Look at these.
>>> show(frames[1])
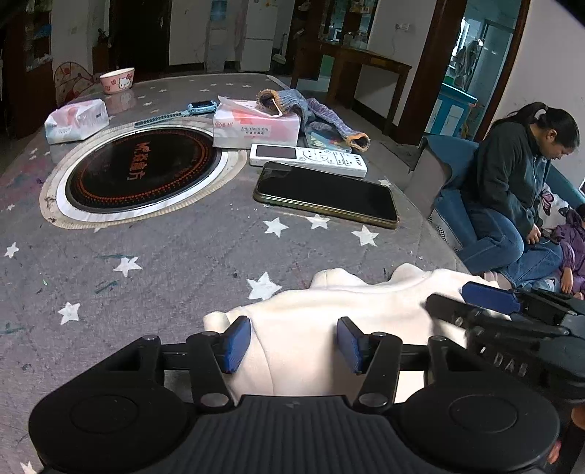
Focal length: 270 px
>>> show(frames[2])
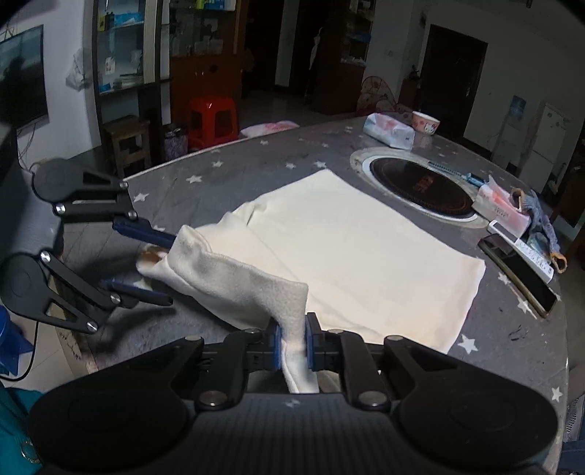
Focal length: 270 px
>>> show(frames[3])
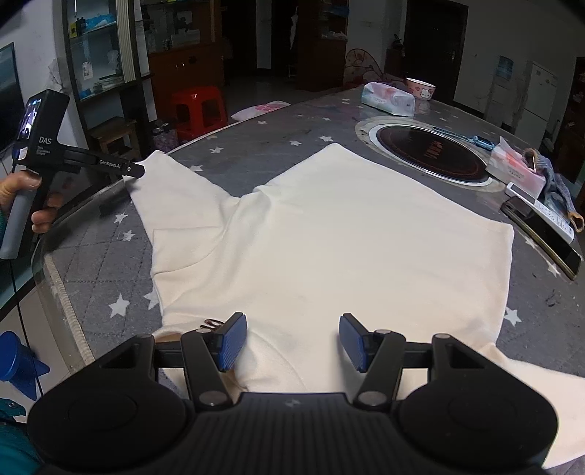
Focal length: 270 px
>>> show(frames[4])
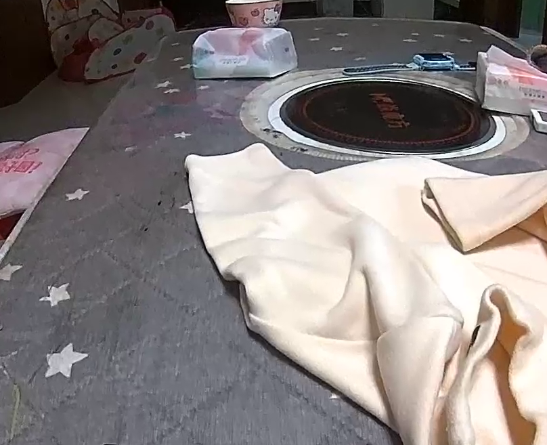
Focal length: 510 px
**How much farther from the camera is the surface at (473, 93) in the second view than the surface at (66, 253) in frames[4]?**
281.5 centimetres

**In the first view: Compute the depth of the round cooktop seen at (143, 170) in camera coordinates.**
30.4 centimetres

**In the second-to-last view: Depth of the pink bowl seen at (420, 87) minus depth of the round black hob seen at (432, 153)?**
31.2 centimetres

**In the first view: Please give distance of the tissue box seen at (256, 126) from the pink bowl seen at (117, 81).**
59.4 centimetres

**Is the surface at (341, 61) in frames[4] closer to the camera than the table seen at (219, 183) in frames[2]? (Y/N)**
N

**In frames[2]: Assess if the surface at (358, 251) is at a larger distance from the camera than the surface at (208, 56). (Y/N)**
N

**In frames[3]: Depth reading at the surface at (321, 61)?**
305.8 centimetres

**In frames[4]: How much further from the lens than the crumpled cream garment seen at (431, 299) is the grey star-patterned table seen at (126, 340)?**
5.2 centimetres

